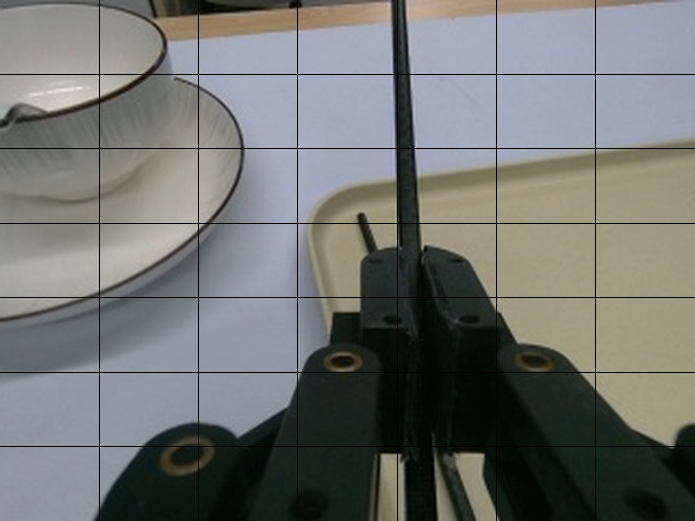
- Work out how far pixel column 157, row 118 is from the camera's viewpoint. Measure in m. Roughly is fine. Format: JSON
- {"value_m": 0.22}
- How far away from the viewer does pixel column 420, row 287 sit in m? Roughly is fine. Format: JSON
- {"value_m": 0.09}
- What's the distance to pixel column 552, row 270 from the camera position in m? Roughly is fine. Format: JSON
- {"value_m": 0.23}
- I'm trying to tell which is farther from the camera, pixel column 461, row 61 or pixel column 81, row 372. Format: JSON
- {"value": "pixel column 461, row 61"}
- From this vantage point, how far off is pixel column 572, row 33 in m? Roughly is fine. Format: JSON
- {"value_m": 0.40}
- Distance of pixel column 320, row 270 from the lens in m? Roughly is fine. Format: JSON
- {"value_m": 0.22}
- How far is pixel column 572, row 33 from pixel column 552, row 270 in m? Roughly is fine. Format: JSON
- {"value_m": 0.28}
